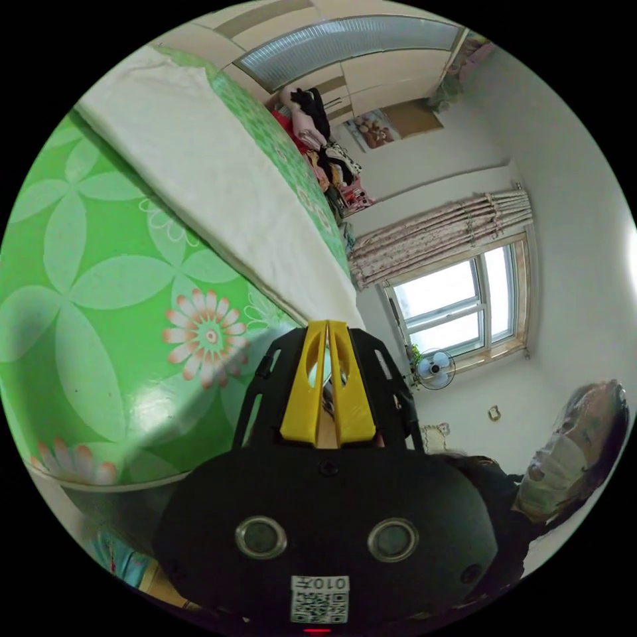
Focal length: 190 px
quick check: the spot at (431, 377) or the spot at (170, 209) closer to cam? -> the spot at (170, 209)
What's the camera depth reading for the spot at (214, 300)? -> approx. 0.14 metres
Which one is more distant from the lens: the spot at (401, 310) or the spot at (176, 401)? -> the spot at (401, 310)
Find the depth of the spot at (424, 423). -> approx. 2.54 metres
